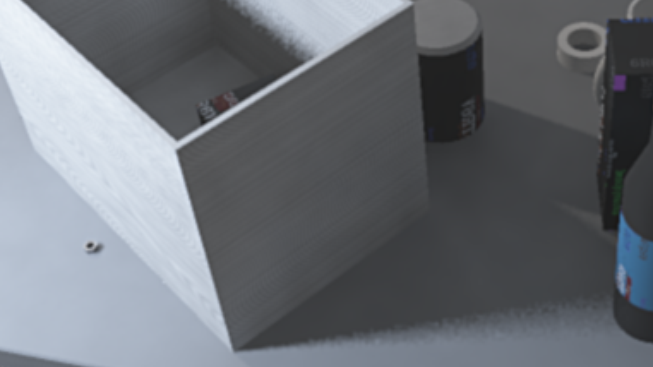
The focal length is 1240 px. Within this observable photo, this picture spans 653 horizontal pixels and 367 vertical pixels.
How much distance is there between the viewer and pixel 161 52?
3.746 ft

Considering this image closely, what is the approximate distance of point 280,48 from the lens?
1.068 metres

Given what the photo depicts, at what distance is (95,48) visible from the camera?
109.0 cm

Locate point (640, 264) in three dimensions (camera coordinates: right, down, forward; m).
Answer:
(0.217, 0.057, 0.845)

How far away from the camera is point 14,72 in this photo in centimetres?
101.8

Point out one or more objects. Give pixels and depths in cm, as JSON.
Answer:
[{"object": "can", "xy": [449, 67], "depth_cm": 99.5}]

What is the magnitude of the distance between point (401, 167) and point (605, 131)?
159 millimetres

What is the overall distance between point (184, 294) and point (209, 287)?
0.255ft

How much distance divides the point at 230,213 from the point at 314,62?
0.119 m

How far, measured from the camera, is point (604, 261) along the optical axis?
0.958m

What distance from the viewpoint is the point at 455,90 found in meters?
1.014

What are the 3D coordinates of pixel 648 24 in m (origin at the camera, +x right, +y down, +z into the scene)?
(0.235, -0.116, 0.885)

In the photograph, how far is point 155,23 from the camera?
1117 mm

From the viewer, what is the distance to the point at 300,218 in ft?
2.970
